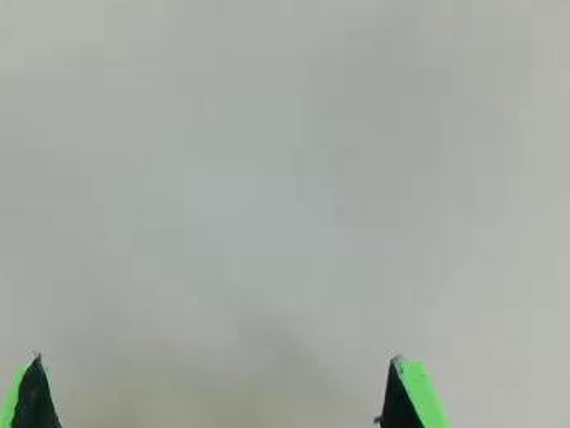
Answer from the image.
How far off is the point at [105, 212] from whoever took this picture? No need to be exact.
25 cm or so.
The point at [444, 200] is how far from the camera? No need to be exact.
29 cm or so.
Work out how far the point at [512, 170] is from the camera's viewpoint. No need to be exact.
Its depth is about 30 cm.
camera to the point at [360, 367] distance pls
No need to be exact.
It's roughly 26 cm from the lens.
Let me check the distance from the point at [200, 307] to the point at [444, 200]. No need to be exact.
Approximately 13 cm.
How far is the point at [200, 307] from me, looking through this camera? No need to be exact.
I'd estimate 25 cm.
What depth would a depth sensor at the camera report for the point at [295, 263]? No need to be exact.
Depth: 26 cm.
